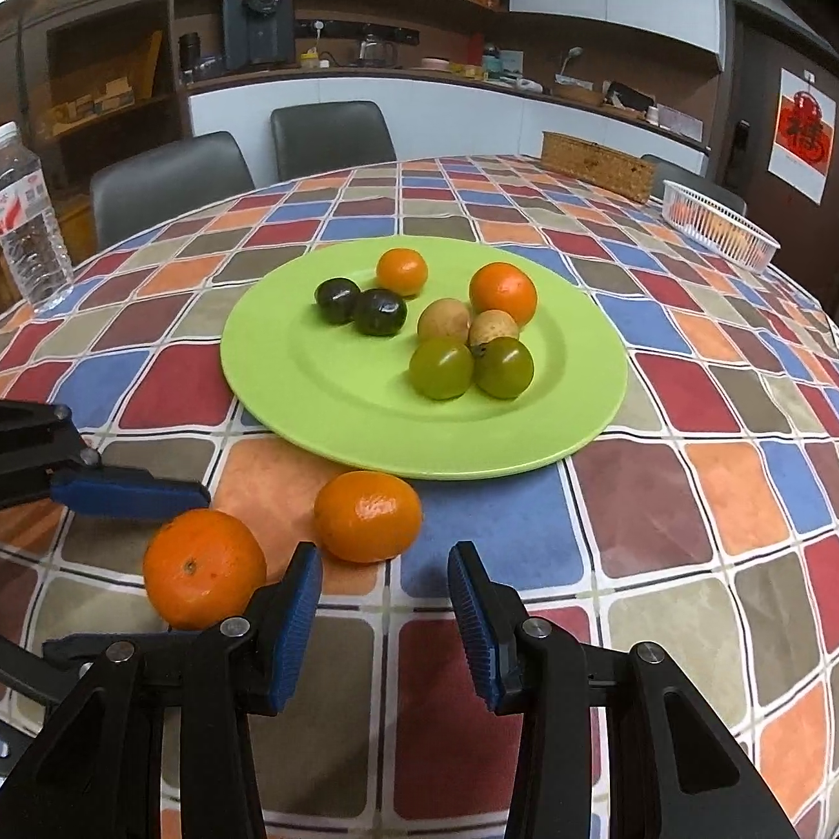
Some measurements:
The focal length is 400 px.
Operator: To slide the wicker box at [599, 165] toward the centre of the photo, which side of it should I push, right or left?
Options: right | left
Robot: right
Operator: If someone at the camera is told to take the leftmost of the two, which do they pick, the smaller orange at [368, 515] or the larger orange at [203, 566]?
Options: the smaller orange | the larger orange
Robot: the larger orange
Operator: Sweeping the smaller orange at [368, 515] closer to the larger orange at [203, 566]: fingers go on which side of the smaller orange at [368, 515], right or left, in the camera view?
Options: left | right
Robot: right
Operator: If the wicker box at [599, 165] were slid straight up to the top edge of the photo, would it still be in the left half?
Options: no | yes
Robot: no
